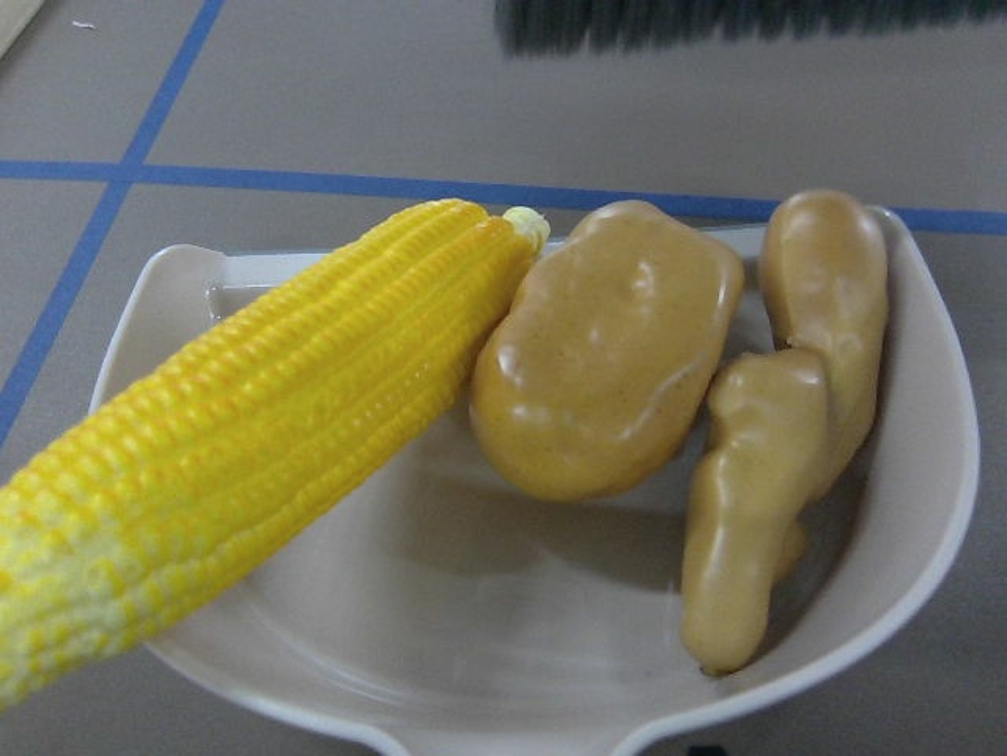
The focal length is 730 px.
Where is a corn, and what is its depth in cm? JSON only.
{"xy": [162, 496], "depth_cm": 14.0}
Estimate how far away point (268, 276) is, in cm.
24.6
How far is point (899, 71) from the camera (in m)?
0.293
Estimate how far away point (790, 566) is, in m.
0.183
